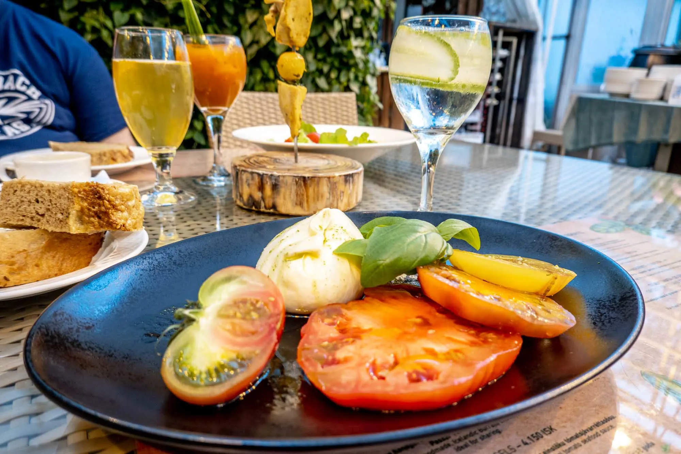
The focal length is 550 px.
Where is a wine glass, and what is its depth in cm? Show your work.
Position in the image: (438, 81)
Edge pixels: (419, 210), (448, 16)
Size in pixels = sqrt((448 - 419)**2 + (210 - 16)**2) = 196 px
Actual size ~ 16.0 cm
Depth = focal length * actual size / size in pixels = 550 * 16.0 / 196 = 44.9 cm
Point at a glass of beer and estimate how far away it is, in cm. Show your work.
Position in the image: (154, 100)
Edge pixels: (145, 28), (169, 204)
Size in pixels = sqrt((169 - 145)**2 + (204 - 28)**2) = 178 px
Actual size ~ 18.6 cm
Depth = focal length * actual size / size in pixels = 550 * 18.6 / 178 = 57.5 cm
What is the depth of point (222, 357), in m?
0.237
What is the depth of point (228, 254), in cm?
37.0
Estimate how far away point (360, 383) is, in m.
0.233
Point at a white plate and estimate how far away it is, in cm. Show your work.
Position in the image: (357, 152)
Edge pixels: (231, 133), (412, 142)
Size in pixels = sqrt((412 - 231)**2 + (142 - 133)**2) = 181 px
Actual size ~ 23.8 cm
Depth = focal length * actual size / size in pixels = 550 * 23.8 / 181 = 72.3 cm
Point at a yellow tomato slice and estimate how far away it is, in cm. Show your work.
Position in the image: (493, 303)
Edge pixels: (418, 279), (571, 326)
Size in pixels = sqrt((571 - 418)**2 + (326 - 279)**2) = 160 px
Actual size ~ 7.8 cm
Depth = focal length * actual size / size in pixels = 550 * 7.8 / 160 = 26.8 cm
